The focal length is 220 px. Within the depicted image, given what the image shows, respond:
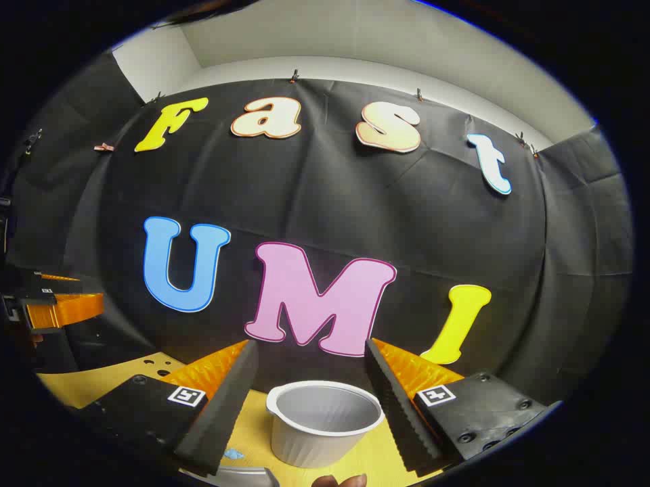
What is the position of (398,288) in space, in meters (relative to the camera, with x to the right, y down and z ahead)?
(0.186, 0.126, 0.511)

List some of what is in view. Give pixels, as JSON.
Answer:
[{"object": "blue scrap", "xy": [233, 454]}, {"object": "white ribbed garbage bin", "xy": [325, 419]}]

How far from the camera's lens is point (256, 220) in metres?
0.529

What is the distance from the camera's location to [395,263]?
513 mm

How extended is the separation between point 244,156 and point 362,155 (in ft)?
1.092

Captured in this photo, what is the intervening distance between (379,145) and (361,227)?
0.904ft

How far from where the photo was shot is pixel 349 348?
502 millimetres

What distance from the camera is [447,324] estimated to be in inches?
19.69

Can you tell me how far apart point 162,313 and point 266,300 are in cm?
39.9

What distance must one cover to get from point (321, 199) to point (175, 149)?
56.6 centimetres

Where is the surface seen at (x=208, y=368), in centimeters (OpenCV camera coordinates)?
(-6.3, 7.8, 8.7)

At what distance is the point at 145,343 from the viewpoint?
523 millimetres

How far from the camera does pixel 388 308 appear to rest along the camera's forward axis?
1.669 ft

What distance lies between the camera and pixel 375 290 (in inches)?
20.03

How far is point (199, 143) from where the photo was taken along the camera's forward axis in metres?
0.546
